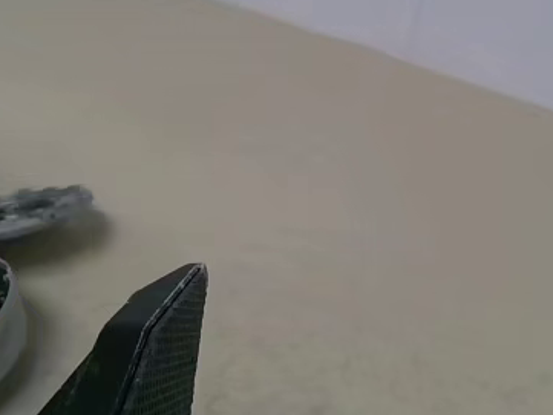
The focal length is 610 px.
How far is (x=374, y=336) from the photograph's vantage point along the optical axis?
0.909 ft

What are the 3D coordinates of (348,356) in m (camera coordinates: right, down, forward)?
(0.032, 0.065, 0.265)

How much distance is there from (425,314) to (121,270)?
148mm

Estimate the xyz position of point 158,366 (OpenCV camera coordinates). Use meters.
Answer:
(-0.015, 0.021, 0.082)

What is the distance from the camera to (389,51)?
698 mm

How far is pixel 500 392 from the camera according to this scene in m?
0.252

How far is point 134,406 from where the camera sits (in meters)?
0.073

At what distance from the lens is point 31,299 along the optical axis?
275mm

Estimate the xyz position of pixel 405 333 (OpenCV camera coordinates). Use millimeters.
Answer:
(60, 58, 280)

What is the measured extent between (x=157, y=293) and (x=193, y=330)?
10 mm

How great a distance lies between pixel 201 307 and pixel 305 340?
0.565 ft

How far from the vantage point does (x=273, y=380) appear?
250 millimetres

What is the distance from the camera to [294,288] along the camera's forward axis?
11.79 inches

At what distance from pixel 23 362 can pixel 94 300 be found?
42 millimetres

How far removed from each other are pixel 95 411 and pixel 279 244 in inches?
10.17

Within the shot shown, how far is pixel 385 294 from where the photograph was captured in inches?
11.88

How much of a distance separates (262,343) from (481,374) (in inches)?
3.81

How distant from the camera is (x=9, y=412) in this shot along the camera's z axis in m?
0.227
